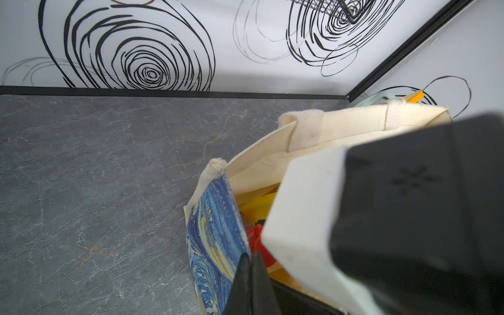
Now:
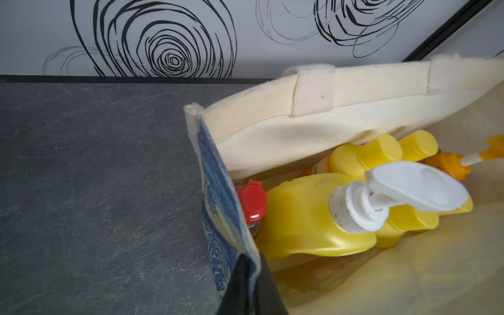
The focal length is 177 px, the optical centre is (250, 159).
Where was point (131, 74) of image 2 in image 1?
[105, 86]
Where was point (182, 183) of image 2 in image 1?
[161, 198]
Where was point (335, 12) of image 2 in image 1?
[304, 38]
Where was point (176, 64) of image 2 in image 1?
[154, 77]
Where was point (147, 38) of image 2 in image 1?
[123, 53]
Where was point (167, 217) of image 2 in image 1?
[146, 233]
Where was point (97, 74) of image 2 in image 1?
[66, 85]
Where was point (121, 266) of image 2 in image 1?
[98, 286]
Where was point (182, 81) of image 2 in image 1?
[160, 94]
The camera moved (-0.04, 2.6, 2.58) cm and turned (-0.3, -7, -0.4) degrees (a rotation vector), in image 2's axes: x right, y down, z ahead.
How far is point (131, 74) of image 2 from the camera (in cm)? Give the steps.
In image 1: (105, 86)
Lens distortion: small, but non-square pixels can throw off triangulation
Depth by eye: about 41.4 cm
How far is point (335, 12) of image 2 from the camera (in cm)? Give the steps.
In image 1: (304, 38)
Lens distortion: small, but non-square pixels can throw off triangulation
Depth by eye: about 41.7 cm
